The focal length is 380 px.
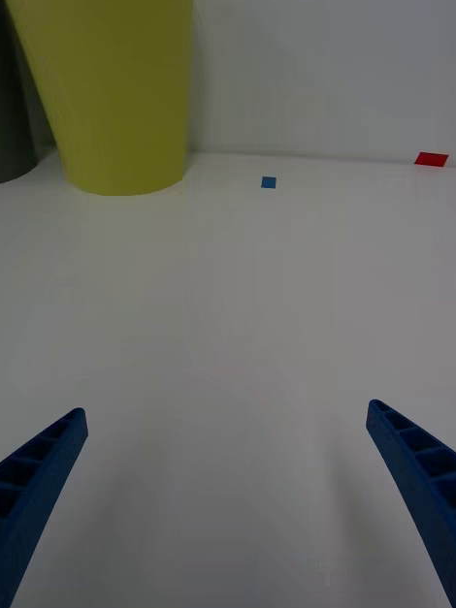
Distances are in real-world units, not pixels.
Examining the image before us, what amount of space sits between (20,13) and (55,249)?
0.220 meters

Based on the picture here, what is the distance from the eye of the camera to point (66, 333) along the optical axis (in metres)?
0.282

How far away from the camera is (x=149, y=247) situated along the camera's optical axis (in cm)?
37.7

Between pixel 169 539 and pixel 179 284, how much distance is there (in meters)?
0.201

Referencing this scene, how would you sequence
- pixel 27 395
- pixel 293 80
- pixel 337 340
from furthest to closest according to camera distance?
1. pixel 293 80
2. pixel 337 340
3. pixel 27 395

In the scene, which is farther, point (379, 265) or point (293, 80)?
point (293, 80)

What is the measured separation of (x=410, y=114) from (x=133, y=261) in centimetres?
45.8

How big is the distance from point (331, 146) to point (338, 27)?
15.0 centimetres

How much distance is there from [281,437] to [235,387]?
0.045 m

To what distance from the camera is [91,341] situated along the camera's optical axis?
0.276m

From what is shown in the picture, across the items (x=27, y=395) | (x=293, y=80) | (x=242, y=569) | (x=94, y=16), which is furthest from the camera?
(x=293, y=80)

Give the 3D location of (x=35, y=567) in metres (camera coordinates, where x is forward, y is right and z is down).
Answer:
(0.168, -0.087, 0.119)

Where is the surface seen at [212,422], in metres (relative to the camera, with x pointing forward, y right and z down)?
(0.229, -0.009, 0.071)

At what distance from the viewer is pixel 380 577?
0.170 metres

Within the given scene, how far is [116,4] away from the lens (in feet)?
1.103

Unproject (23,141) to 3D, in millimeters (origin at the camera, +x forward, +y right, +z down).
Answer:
(497, -269, -215)

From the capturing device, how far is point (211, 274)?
34.5cm

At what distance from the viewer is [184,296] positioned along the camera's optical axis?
0.320m

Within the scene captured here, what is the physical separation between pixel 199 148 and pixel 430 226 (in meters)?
0.356

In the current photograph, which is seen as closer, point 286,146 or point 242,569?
point 242,569

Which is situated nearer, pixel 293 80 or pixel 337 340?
pixel 337 340

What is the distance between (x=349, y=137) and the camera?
1.870ft

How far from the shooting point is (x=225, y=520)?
187 mm
